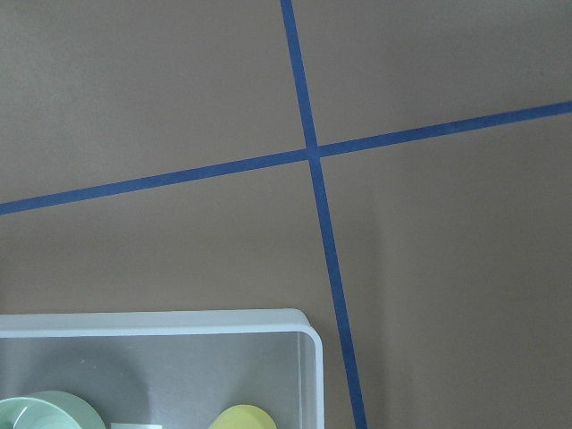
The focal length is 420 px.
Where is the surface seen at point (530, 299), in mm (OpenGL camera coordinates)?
(206, -70, -350)

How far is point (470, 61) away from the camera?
358 mm

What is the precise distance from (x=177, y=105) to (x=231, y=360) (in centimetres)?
22.8

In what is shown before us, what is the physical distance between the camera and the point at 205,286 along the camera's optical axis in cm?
36.2

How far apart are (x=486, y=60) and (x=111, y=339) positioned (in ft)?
1.33

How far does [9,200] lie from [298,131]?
266 mm

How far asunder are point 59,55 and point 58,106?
0.152ft

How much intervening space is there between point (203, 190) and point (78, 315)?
15.2 cm

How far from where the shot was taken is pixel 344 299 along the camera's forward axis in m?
0.36

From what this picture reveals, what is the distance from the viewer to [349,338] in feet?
1.17

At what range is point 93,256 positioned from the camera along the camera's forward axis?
367mm

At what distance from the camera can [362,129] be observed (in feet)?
1.18

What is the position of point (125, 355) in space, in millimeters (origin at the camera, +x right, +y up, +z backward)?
(-140, -120, -362)

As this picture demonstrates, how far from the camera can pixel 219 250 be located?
0.36 metres

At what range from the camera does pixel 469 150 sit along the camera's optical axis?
0.36m

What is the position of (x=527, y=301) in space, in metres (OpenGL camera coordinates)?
(0.204, -0.072, -0.350)

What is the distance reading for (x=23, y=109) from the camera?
1.224 feet

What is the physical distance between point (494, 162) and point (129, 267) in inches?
12.94
